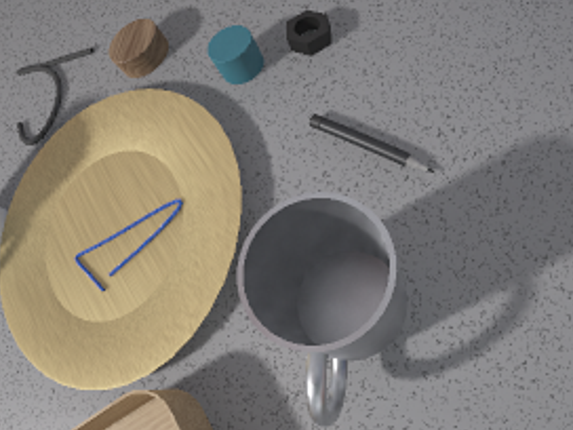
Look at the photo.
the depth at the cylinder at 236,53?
It's 36.1cm away.
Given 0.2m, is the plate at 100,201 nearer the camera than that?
No
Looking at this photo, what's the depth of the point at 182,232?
35.6cm, roughly.
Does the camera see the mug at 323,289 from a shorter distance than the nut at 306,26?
Yes
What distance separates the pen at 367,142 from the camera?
Around 33.2cm.
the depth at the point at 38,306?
Approximately 37.3cm.
